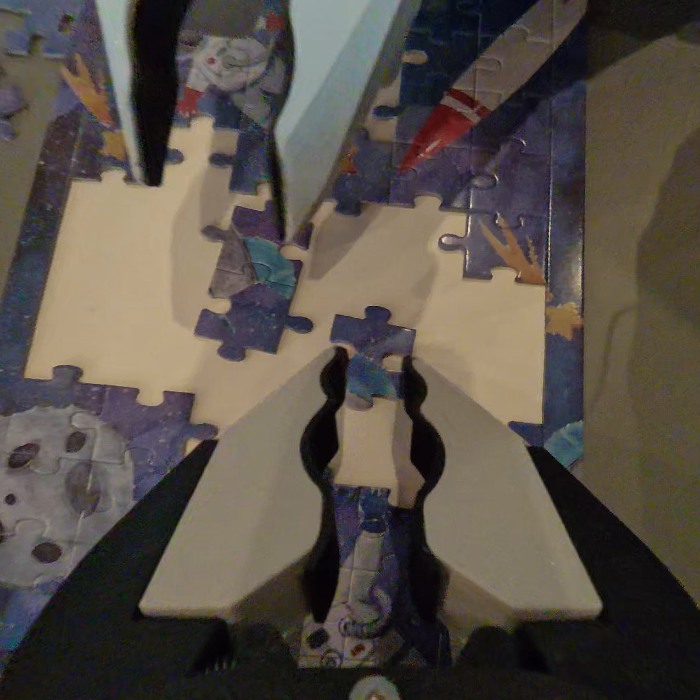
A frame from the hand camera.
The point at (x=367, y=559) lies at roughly 0.141 metres from the camera.
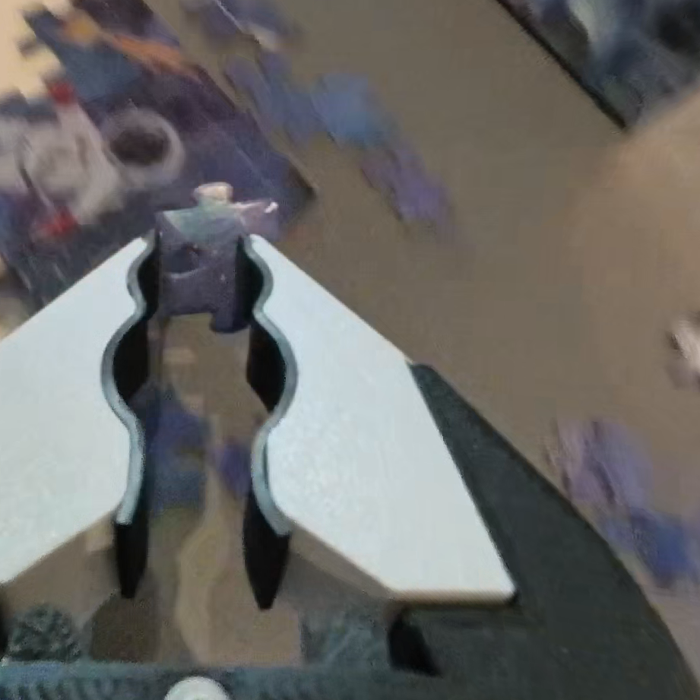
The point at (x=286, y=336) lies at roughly 0.100 metres from the camera.
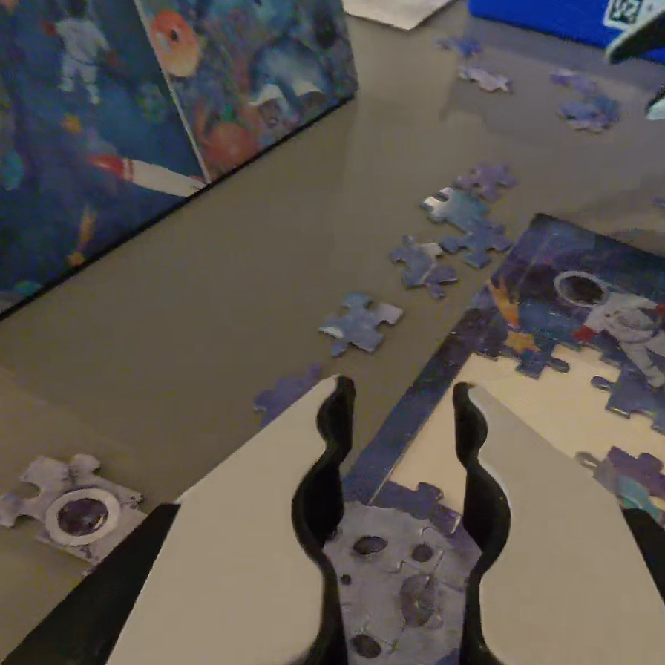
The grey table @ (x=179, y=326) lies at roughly 0.274 metres from the camera.
